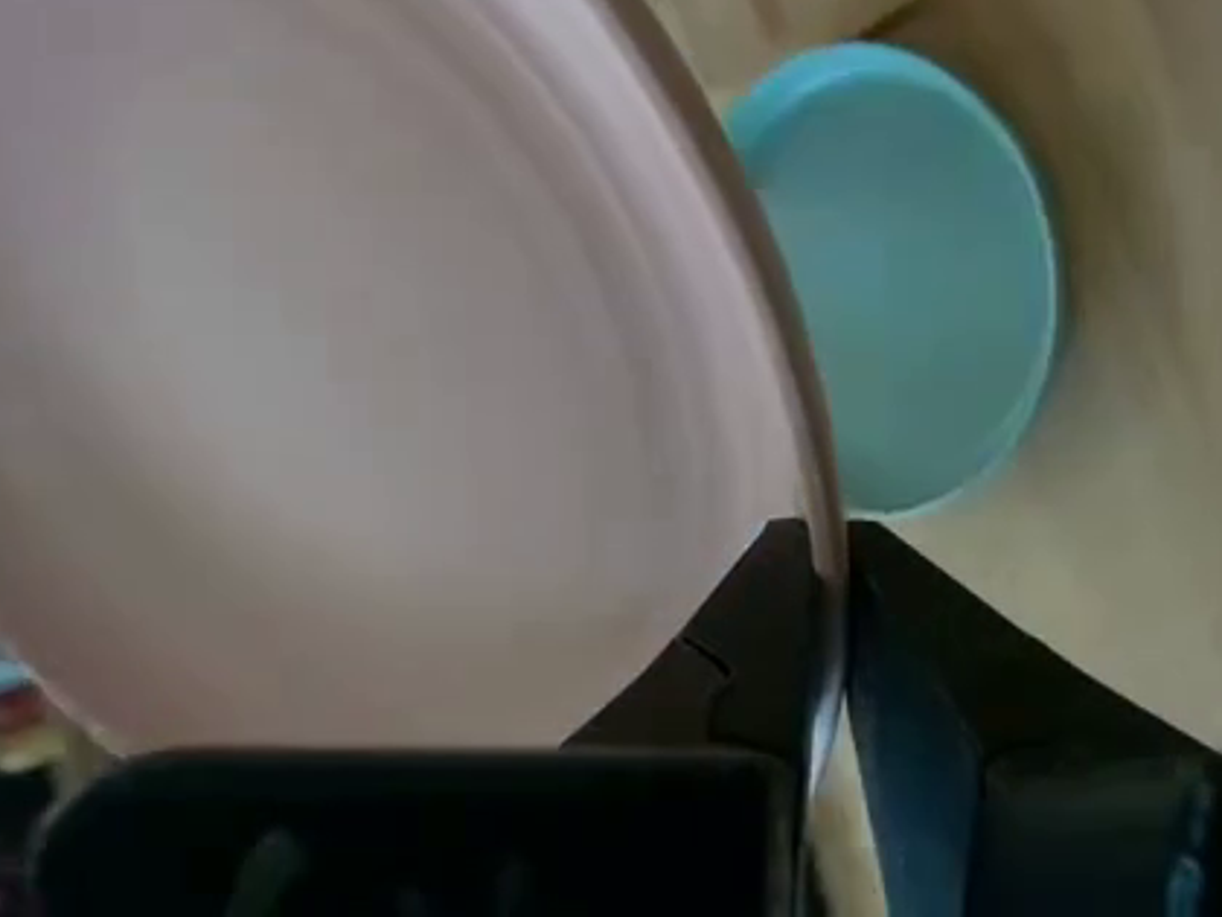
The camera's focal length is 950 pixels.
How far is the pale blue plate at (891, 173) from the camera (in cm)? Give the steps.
Real size ≈ 17.1 cm
Edges: (847, 45), (986, 475)
Size in pixels = √((986 − 847)² + (475 − 45)²) = 452 px
Distance from the camera = focal length × real size / size in pixels = 950 × 17.1 / 452 = 35.9 cm
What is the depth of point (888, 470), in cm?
39.6
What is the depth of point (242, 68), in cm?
13.1
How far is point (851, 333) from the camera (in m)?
0.402
